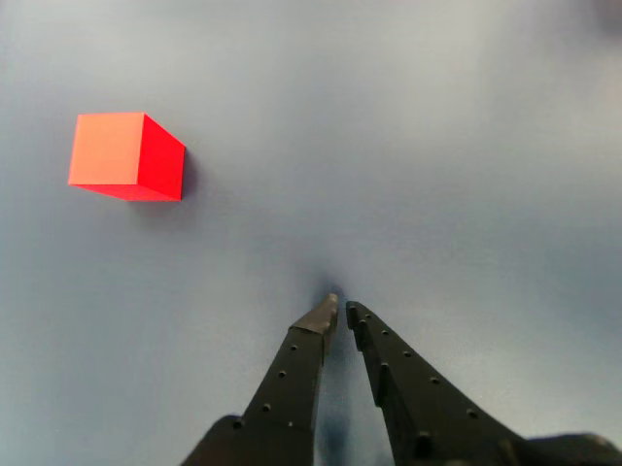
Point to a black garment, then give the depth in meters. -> I can't answer that: there isn't a black garment in the photo.
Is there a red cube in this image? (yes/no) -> Yes.
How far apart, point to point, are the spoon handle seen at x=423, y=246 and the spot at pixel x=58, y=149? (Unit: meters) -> I can't answer that: there isn't a spoon handle in the photo.
